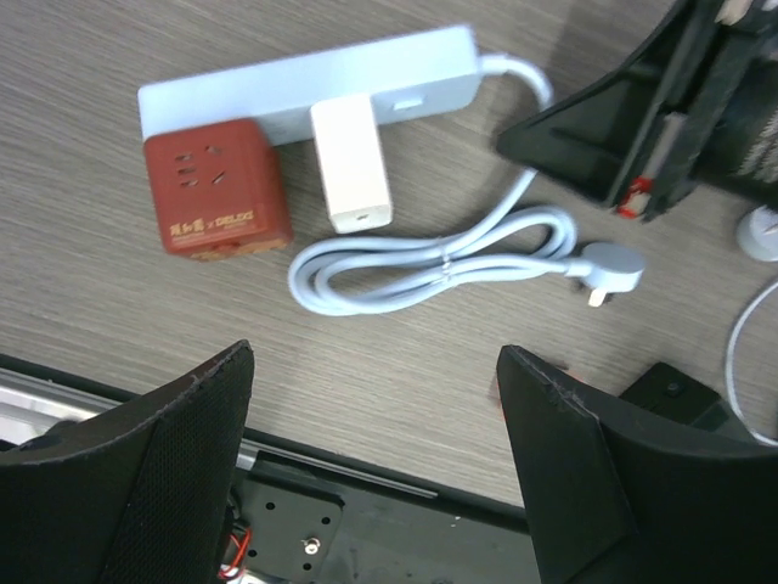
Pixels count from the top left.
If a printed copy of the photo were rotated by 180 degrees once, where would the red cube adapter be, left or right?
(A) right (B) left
(A) right
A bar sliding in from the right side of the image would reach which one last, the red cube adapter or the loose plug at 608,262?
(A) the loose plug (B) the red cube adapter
(B) the red cube adapter
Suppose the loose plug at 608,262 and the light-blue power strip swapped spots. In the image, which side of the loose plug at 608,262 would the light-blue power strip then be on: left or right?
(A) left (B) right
(B) right
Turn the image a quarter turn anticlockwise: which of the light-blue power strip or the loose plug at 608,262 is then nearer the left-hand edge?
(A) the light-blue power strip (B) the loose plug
(A) the light-blue power strip
